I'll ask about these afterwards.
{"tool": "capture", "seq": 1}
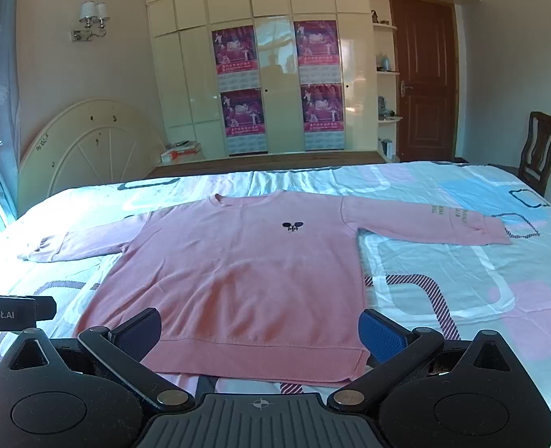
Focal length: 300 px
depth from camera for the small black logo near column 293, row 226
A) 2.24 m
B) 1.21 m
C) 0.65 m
C
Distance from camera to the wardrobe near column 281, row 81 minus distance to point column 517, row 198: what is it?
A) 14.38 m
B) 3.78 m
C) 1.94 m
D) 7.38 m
C
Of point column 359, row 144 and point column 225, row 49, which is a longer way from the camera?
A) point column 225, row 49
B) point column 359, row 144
B
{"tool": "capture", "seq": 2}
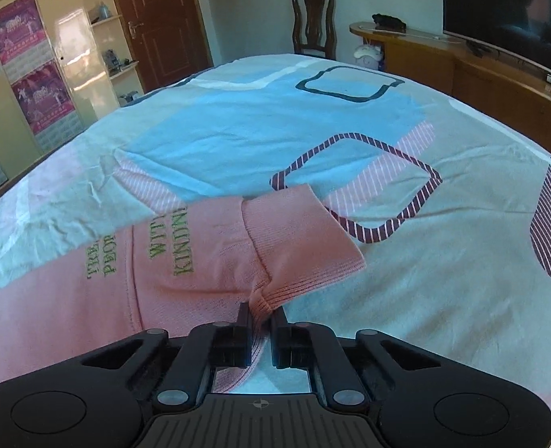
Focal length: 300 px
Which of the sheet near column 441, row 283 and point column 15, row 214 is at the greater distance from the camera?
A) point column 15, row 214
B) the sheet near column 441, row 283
A
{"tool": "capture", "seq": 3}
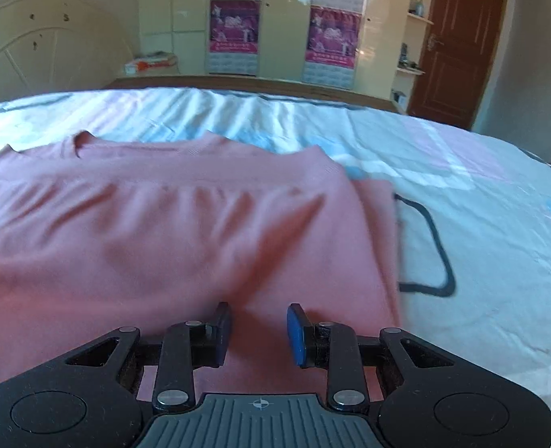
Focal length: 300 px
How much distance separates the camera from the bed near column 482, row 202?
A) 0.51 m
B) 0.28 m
B
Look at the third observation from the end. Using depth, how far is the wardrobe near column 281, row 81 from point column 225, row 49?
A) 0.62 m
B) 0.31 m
A
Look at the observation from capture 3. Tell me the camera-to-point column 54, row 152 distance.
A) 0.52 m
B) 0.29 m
B
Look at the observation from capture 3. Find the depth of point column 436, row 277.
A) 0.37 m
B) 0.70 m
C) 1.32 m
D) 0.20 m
D
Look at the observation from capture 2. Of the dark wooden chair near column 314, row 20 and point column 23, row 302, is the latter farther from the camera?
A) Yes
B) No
B
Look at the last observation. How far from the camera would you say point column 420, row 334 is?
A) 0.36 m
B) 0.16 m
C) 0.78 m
B
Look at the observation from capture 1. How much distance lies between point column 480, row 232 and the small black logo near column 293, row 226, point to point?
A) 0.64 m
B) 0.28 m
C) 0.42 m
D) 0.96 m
C
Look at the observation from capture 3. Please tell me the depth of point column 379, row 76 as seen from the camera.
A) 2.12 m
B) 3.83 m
A
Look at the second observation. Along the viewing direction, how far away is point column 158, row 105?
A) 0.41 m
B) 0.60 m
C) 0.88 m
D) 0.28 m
A
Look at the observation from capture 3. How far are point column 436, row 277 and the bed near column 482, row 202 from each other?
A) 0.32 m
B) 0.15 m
B
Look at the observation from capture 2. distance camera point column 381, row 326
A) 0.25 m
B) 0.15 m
B
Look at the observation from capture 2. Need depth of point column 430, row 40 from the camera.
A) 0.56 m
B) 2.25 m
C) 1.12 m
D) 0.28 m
C
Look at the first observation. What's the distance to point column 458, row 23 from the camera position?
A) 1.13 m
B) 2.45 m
B
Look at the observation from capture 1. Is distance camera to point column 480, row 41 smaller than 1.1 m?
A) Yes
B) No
B
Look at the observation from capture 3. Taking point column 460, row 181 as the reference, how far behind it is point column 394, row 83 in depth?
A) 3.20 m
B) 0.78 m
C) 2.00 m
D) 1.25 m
C
